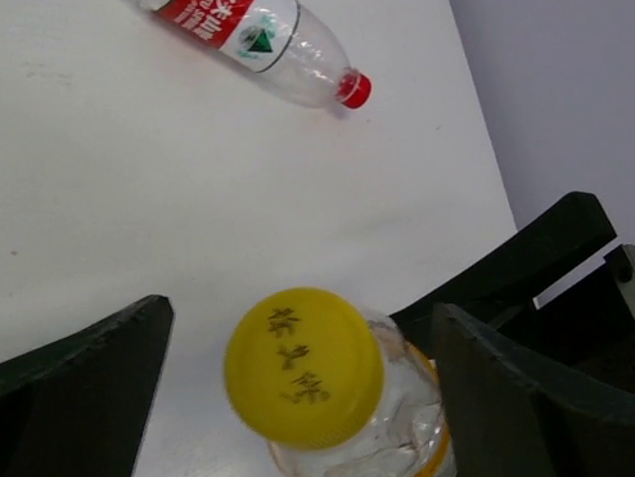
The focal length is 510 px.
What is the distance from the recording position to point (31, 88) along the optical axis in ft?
0.989

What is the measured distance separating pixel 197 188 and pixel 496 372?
302 mm

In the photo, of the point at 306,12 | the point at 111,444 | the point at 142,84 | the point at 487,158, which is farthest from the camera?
the point at 487,158

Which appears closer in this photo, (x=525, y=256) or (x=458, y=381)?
(x=458, y=381)

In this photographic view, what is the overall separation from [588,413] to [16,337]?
28.4cm

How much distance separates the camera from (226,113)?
39.7 cm

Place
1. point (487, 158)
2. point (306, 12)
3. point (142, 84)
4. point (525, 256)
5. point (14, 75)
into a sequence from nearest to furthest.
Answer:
point (525, 256), point (14, 75), point (142, 84), point (306, 12), point (487, 158)

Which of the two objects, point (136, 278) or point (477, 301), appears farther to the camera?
point (136, 278)

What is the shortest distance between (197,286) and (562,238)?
242 millimetres

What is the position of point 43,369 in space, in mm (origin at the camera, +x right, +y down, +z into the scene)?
(-50, 24, 90)

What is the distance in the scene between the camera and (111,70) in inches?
13.33

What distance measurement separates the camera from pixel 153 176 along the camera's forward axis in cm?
34.3

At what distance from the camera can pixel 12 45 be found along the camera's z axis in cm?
29.9

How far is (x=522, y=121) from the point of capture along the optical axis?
0.708 meters

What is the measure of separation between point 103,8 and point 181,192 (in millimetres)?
134

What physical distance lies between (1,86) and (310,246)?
24.1cm

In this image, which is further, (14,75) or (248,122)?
(248,122)

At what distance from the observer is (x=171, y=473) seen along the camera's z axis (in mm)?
306

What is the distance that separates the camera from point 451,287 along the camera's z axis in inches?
7.79

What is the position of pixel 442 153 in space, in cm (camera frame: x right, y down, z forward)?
(14.9, -10.1, 60.4)

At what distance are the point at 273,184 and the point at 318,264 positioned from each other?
0.076 m

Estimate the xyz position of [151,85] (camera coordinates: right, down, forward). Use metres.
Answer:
(-0.117, -0.107, 0.357)

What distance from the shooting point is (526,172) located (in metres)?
0.717
